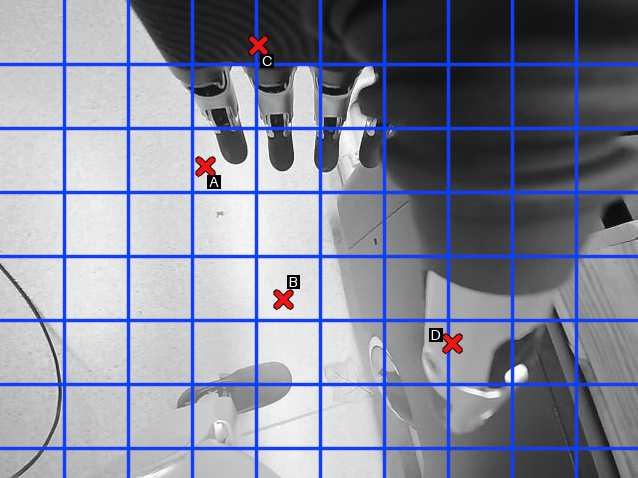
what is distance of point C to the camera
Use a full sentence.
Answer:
Measured from the camera, point C is 2.9 in away.
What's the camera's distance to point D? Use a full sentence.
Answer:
Point D is at a depth of 3.4 in.
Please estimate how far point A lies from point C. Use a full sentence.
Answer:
Taking depth into account, point A and point C are 26.1 in apart.
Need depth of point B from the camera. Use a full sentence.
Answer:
The z-distance from the camera to point B is 24.5 in.
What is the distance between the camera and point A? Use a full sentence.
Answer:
In this image, the depth of point A is roughly 26.5 in.
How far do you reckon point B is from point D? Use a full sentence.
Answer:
A string stretched from point B to point D would measure 21.8 in.
